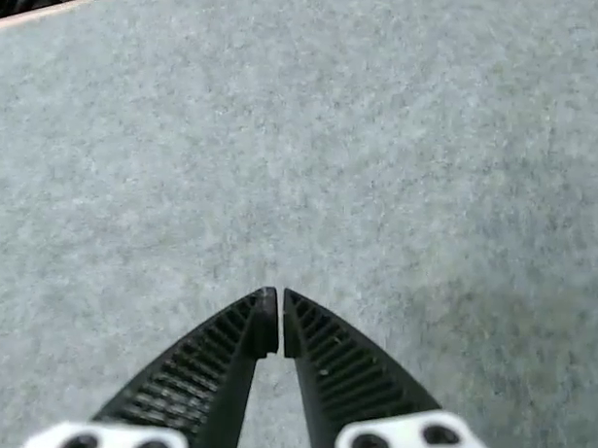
[request] Compare the surface at (410, 359) with the surface at (258, 311): which one is closer to the camera? Answer in a sentence.
[reply] The surface at (258, 311) is nearer.
[request] The surface at (114, 311) nearer to the lens than the surface at (379, 422)?
[reply] no
[request] Is the surface at (596, 427) or the surface at (31, 216) the nearer one? Tell me briefly.
[reply] Closer: the surface at (596, 427)
[request] does the surface at (207, 90) sit further than 20 centimeters away from the lens
[reply] yes
